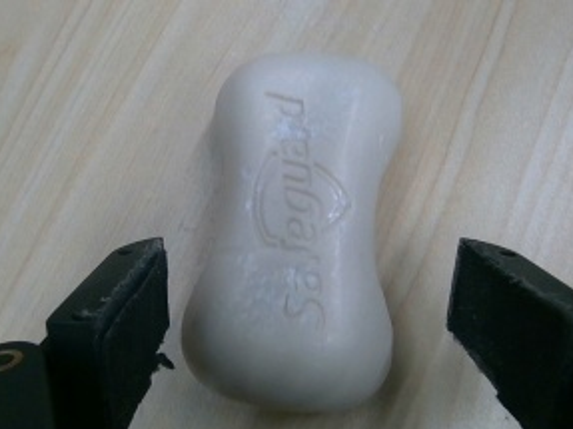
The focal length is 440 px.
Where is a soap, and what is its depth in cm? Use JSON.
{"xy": [298, 224], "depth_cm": 10.0}
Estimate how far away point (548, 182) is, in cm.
12.7
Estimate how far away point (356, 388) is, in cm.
9.8
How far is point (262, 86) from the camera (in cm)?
10.9
